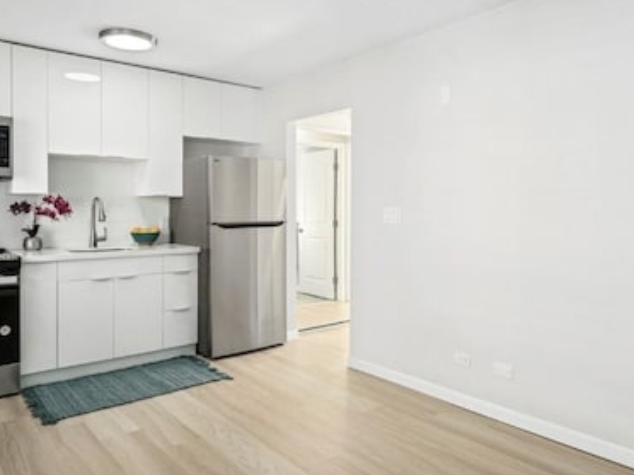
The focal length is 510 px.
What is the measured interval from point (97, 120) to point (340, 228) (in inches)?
140

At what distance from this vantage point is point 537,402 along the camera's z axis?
2929 mm

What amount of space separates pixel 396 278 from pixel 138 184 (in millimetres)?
2400

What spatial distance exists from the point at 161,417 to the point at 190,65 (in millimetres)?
2742

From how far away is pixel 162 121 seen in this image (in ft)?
14.3

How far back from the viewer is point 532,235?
9.52 feet

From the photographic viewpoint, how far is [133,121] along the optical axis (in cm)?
419

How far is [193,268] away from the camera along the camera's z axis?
14.5ft

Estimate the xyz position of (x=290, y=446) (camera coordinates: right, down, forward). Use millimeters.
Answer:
(-139, 1095, 2774)

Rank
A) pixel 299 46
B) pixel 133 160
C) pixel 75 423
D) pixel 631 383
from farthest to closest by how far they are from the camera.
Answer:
pixel 133 160 → pixel 299 46 → pixel 75 423 → pixel 631 383

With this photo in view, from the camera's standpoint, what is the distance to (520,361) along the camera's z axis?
3.00m

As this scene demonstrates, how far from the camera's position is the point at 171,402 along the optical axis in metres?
3.38

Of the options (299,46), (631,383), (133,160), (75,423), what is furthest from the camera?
(133,160)

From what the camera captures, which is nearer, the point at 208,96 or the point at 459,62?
the point at 459,62

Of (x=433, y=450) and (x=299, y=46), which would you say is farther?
(x=299, y=46)

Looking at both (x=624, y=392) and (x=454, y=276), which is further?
(x=454, y=276)

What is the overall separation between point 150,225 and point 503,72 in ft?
10.6

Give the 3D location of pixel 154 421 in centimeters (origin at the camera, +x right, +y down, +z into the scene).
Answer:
(-96, 108, 309)

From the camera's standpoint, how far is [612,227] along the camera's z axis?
258cm

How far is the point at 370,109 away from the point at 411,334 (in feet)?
5.52

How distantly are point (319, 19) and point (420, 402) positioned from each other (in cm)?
255

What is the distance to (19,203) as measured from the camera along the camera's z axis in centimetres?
380

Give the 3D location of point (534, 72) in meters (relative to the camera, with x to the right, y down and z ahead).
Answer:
(1.23, -0.94, 2.84)
